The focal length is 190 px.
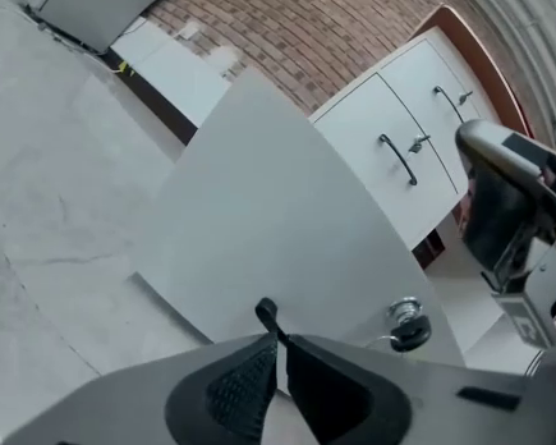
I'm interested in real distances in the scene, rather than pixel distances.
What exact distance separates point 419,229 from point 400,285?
302mm

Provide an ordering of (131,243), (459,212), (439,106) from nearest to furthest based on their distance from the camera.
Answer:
(131,243) → (439,106) → (459,212)

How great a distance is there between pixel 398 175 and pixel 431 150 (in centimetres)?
9.7

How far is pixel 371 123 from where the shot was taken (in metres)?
0.308

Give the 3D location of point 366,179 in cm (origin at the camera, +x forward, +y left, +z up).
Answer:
(32.5, -15.7, 7.8)

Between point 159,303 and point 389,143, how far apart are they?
406 mm

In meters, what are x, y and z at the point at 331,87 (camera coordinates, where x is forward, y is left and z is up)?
(0.800, -0.247, 0.639)

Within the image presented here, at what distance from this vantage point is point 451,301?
1.941 ft

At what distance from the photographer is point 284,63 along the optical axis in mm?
780

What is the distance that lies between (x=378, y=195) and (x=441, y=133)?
19.7 cm

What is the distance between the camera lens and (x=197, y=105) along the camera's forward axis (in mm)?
776

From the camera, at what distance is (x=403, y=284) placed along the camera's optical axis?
11.4cm

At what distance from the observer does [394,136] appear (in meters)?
0.310

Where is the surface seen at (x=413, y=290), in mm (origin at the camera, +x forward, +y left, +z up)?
(113, -95, -47)

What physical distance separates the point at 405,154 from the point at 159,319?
0.446m

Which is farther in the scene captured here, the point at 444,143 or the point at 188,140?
the point at 188,140

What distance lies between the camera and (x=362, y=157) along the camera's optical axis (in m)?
0.319

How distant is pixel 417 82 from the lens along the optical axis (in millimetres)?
288

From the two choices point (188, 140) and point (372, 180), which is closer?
point (372, 180)

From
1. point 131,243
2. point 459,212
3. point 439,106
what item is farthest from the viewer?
point 459,212

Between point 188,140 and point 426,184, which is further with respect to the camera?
point 188,140

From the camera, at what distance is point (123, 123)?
1.361 feet

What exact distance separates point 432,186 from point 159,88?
1.116m
